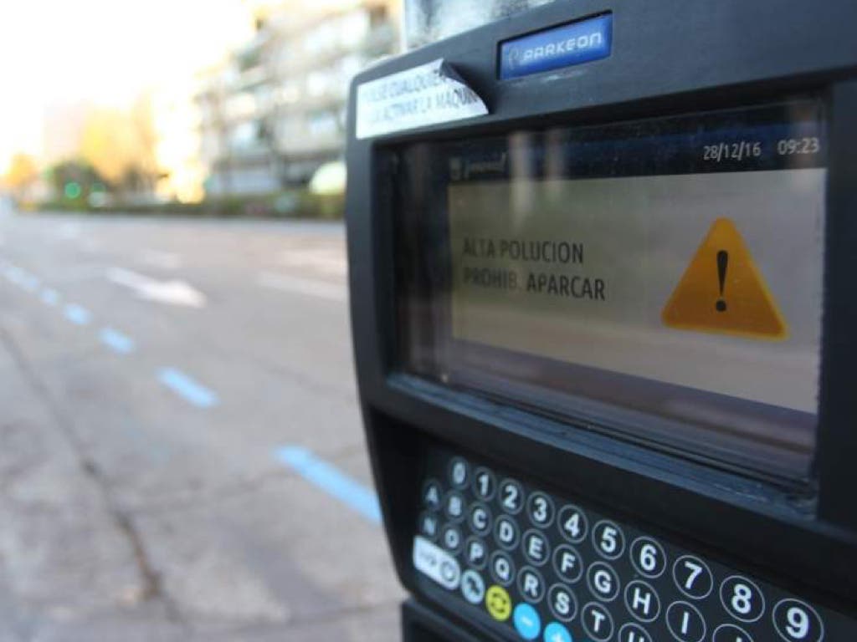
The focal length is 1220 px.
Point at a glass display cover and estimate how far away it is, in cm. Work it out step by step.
Position in the image: (629, 277)
Endpoints: (399, 240), (821, 308)
Apparent size = √((821 - 399)² + (308 - 240)²) = 427 px
True size ≈ 18.6 cm
Depth = focal length · true size / apparent size = 1220 · 18.6 / 427 = 53.1 cm
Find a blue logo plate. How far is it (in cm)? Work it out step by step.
Position in the image: (556, 48)
Endpoints: (500, 64), (612, 32)
Apparent size = √((612 - 500)² + (64 - 32)²) = 116 px
True size ≈ 5.0 cm
Depth = focal length · true size / apparent size = 1220 · 5.0 / 116 = 52.6 cm
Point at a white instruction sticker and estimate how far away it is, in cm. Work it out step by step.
Position in the image: (415, 99)
Endpoints: (356, 111), (473, 91)
Apparent size = √((473 - 356)² + (111 - 91)²) = 119 px
True size ≈ 5.8 cm
Depth = focal length · true size / apparent size = 1220 · 5.8 / 119 = 59.5 cm
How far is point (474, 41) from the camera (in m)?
0.562
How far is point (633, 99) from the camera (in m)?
0.497
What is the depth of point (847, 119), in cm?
44.4
